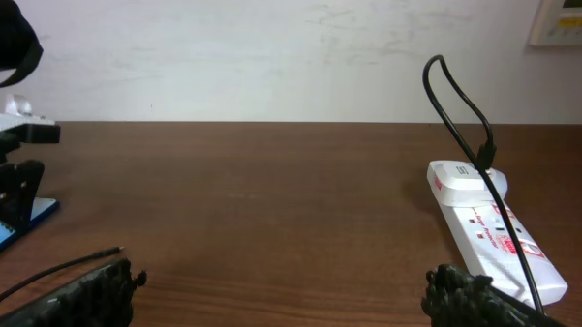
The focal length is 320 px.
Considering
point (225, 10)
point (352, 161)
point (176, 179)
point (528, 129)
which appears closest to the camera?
point (176, 179)

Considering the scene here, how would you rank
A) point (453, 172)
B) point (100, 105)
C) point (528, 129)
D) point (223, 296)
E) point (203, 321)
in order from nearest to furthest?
point (203, 321)
point (223, 296)
point (453, 172)
point (528, 129)
point (100, 105)

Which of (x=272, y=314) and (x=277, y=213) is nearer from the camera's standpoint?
(x=272, y=314)

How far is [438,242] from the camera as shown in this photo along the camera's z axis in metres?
0.334

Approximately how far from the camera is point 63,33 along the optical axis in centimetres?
57.8

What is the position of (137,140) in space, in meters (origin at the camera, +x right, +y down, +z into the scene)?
(-0.284, -0.042, 0.577)

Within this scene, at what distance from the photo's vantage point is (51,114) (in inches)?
26.38

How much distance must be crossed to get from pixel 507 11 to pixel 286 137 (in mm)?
408

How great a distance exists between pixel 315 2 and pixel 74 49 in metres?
0.468

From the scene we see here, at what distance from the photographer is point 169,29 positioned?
55.8 cm

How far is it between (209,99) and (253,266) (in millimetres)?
403

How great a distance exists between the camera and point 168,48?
57.7 cm

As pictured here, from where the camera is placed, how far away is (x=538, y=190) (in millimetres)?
410

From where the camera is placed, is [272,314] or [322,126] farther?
[322,126]

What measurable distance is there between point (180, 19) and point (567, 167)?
655 millimetres

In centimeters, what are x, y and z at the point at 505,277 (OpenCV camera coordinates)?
(18.1, 9.6, 26.7)

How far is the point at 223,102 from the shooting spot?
621 millimetres

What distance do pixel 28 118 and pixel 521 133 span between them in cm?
73.9

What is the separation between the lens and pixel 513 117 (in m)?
0.583

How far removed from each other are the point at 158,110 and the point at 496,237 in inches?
23.94

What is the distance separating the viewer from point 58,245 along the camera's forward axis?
1.132 feet

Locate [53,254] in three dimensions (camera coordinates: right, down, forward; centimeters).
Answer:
(-25.8, 9.9, 33.4)
